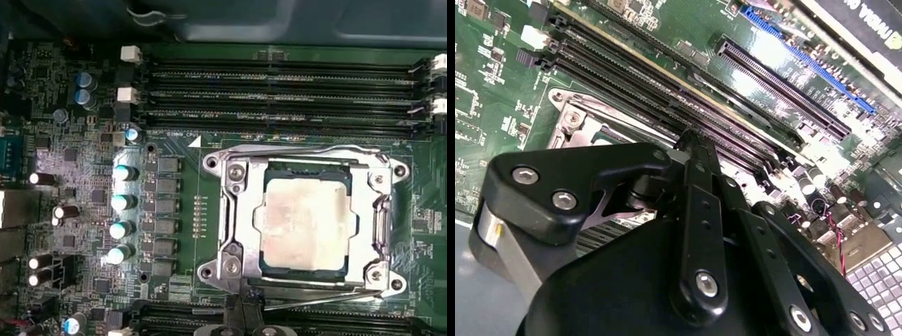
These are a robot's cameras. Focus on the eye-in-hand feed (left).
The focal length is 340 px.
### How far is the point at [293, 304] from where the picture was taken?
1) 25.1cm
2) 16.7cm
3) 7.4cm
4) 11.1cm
2)

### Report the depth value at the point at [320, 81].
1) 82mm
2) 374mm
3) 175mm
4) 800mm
3)

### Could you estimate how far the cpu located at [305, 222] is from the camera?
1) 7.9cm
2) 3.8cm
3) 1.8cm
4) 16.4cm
4)

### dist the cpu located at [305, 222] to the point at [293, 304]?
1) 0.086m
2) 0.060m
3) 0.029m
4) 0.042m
4)

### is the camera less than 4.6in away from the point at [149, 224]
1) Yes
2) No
2)

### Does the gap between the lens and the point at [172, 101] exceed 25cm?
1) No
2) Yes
1)

